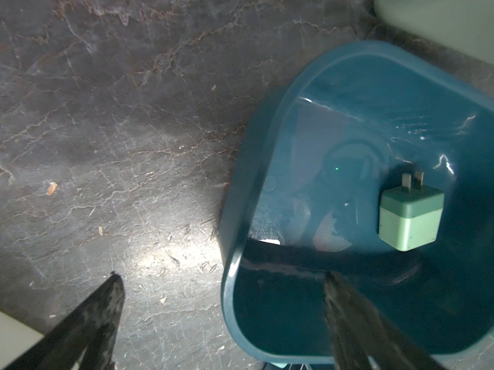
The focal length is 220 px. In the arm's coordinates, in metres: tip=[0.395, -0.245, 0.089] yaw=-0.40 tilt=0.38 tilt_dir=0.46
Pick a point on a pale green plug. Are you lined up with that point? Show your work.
Pale green plug: pixel (410, 205)
Where the gripper would land: (216, 282)
Gap right in the image ≈ 0.170 m
Gap up in the image ≈ 0.010 m
Image right, in the arm's axes = (cos(yaw), sin(yaw)) = (cos(-0.40), sin(-0.40)) = (0.921, -0.389)
Image up, in the arm's axes = (-sin(yaw), cos(yaw)) = (0.389, 0.921)
Move = gap right · image right + gap up · image up = 0.170 · (0.921, -0.389) + 0.010 · (0.389, 0.921) = (0.160, -0.057) m
Goal = tip + move = (0.395, -0.245) + (0.160, -0.057) = (0.555, -0.302) m
Distance to move = √(0.160² + (-0.057)²) = 0.170 m
Lined up (within 0.02 m)? 0.170 ≥ 0.02, so no
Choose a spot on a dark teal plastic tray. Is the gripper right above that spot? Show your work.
Dark teal plastic tray: pixel (374, 116)
Where the gripper would land: (216, 282)
Gap right in the image ≈ 0.140 m
Gap up in the image ≈ 0.075 m
Image right, in the arm's axes = (cos(yaw), sin(yaw)) = (cos(-0.40), sin(-0.40)) = (0.921, -0.389)
Image up, in the arm's axes = (-sin(yaw), cos(yaw)) = (0.389, 0.921)
Move = gap right · image right + gap up · image up = 0.140 · (0.921, -0.389) + 0.075 · (0.389, 0.921) = (0.158, 0.015) m
Goal = tip + move = (0.395, -0.245) + (0.158, 0.015) = (0.553, -0.230) m
Distance to move = √(0.158² + 0.015²) = 0.159 m
Lined up (within 0.02 m)? 0.159 ≥ 0.02, so no
